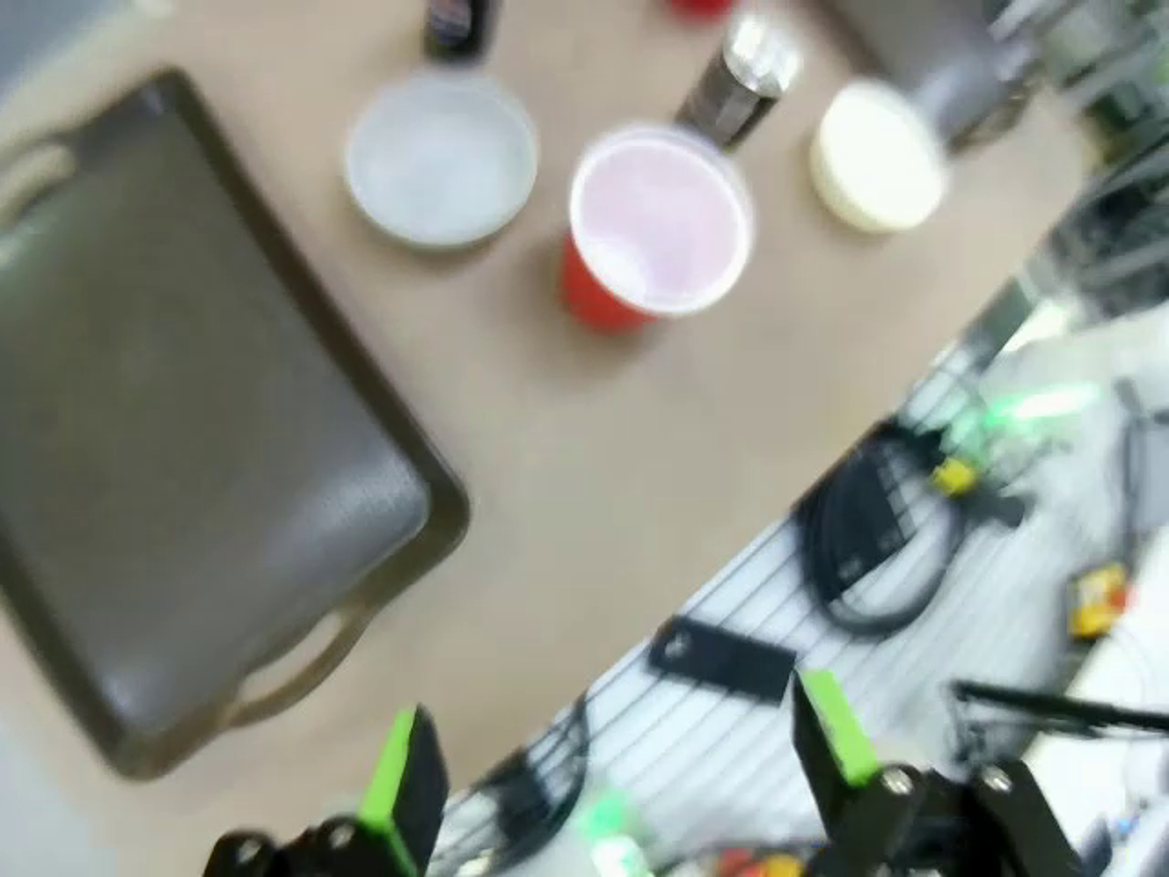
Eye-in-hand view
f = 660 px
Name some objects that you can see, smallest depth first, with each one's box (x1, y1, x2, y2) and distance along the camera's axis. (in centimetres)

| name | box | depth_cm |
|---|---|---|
| red plastic cup | [563, 126, 754, 331] | 33.0 |
| silver pepper shaker | [676, 9, 802, 150] | 34.2 |
| dark metal tray | [0, 71, 469, 778] | 34.6 |
| red object | [563, 232, 656, 331] | 36.6 |
| white bowl | [345, 75, 539, 248] | 39.8 |
| white bowl | [811, 80, 950, 234] | 44.3 |

